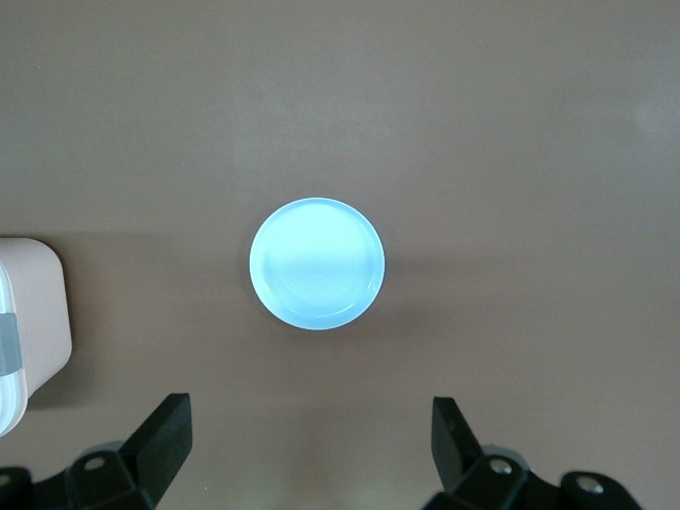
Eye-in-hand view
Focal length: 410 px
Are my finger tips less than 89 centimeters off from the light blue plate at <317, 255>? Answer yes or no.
yes
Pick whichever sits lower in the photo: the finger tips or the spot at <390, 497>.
the spot at <390, 497>
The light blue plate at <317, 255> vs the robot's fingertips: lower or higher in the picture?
higher
